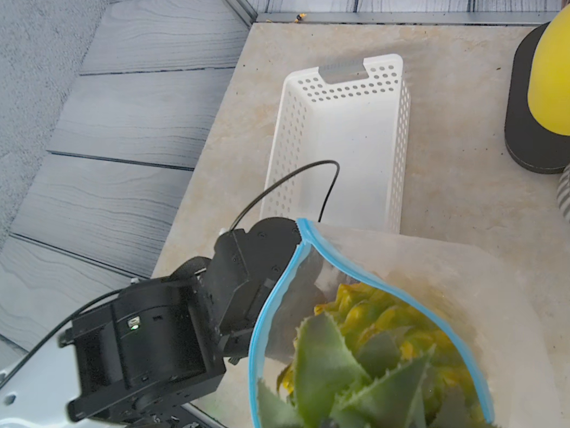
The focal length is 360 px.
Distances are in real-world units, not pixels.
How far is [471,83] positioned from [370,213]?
24.2cm

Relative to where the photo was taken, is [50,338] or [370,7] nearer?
[50,338]

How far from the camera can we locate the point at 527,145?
42.4 centimetres

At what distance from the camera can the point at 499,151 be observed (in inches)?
18.09

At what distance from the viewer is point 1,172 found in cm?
89.0

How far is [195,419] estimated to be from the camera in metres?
0.62

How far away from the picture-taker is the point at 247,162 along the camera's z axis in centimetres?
72.3

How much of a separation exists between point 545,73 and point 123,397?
377 mm

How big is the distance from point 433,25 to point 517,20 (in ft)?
0.44

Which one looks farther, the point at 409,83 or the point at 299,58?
the point at 299,58

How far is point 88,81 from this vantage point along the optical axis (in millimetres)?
948

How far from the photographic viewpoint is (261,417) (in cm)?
10.5

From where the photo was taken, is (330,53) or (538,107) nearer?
(538,107)

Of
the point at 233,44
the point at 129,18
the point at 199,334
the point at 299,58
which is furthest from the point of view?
the point at 129,18

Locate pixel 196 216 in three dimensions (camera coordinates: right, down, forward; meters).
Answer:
(-0.158, 0.005, 0.761)

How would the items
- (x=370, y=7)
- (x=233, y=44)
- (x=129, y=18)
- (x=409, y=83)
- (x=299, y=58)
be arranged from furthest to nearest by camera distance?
(x=129, y=18) > (x=233, y=44) > (x=299, y=58) > (x=370, y=7) > (x=409, y=83)

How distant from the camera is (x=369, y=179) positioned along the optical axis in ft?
1.84

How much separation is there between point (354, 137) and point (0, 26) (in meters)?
0.68

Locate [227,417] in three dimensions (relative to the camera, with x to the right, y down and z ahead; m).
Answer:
(-0.079, 0.292, 0.592)

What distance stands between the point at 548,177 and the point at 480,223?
104 mm

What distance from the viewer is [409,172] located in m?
0.53

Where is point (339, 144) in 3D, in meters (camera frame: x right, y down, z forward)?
(0.096, -0.108, 0.610)

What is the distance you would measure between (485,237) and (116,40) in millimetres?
872
